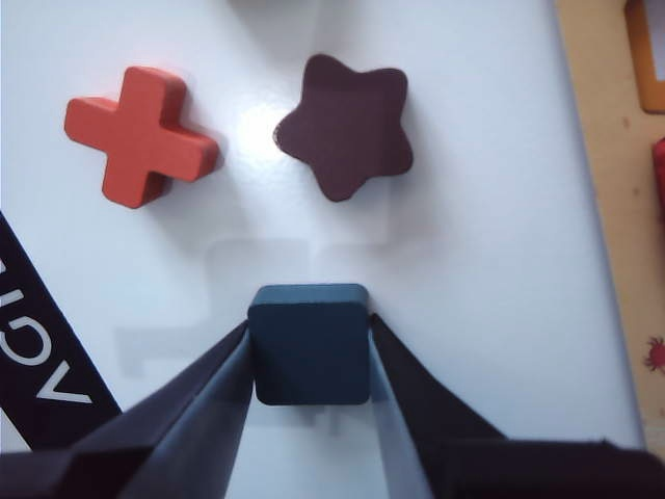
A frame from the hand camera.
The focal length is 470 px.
[request] I need the actual distance from the white desk at (x=488, y=261) to the dark brown star at (x=345, y=124), not the on-screen one.
a. 1.4 cm
b. 5.8 cm
c. 2.9 cm
[reply] b.
[request] Quick one: depth of the flat navy-blue square wooden cube at (x=310, y=344)?
a. 12.4 cm
b. 17.8 cm
[reply] a.
[request] How far does the dark brown star at (x=345, y=124) lie from the point of view of this shot?
a. 2.6 cm
b. 4.3 cm
c. 11.4 cm
d. 7.0 cm
[reply] c.
[request] How far away does pixel (x=425, y=342) sit from the point where this was shot?
a. 7.2 cm
b. 14.6 cm
[reply] b.
[request] How much is the distance from the flat navy-blue square wooden cube at (x=310, y=344) to pixel (x=459, y=436)?
a. 3.2 cm
b. 6.1 cm
[reply] b.
[request] Tell me the distance from the viewpoint to pixel (x=595, y=191).
a. 12.0 cm
b. 6.7 cm
[reply] a.
[request] Tell me the distance between the camera and the white desk at (x=488, y=261).
a. 13.6 cm
b. 20.8 cm
[reply] a.
[request] Can you tell me whether pixel (x=459, y=436) or pixel (x=584, y=143) is closer to the camera?
a. pixel (x=459, y=436)
b. pixel (x=584, y=143)
[reply] a.
